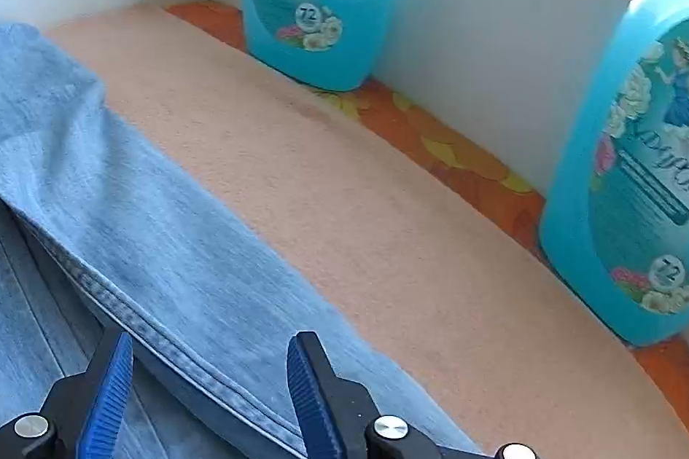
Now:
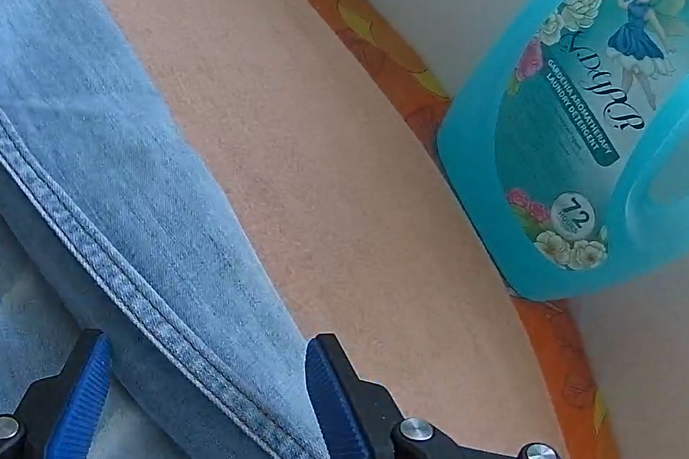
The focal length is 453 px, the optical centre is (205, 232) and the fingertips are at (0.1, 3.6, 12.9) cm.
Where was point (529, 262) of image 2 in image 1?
[639, 319]
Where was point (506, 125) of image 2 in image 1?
[597, 219]
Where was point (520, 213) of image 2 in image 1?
[624, 285]
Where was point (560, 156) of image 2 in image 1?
[646, 229]
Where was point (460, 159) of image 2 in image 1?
[565, 256]
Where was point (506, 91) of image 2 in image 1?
[590, 188]
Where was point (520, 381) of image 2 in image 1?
[644, 408]
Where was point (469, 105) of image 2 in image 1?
[560, 205]
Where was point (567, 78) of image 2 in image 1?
[638, 162]
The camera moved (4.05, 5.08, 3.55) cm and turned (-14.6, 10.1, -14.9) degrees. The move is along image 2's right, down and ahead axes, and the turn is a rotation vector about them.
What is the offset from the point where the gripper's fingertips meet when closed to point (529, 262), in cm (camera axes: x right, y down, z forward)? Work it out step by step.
Match in image 1: (639, 319)
Lens distortion: too large to triangulate
Depth ≈ 20.7 cm
Right of the camera ≈ 18.4 cm
Down from the camera ≈ 1.7 cm
Offset = (right, down, depth) - fingertips = (18.4, 1.7, 20.7) - (0.1, 3.6, 12.9) = (18.3, -1.9, 7.8) cm
Between the fingers? no
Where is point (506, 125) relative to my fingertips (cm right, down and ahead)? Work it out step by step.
Match in image 1: (597, 219)
Lens distortion: too large to triangulate
Depth ≈ 19.5 cm
Right of the camera ≈ 15.9 cm
Down from the camera ≈ -5.6 cm
Offset = (right, down, depth) - fingertips = (15.9, -5.6, 19.5) - (0.1, 3.6, 12.9) = (15.8, -9.2, 6.6) cm
Between the fingers? no
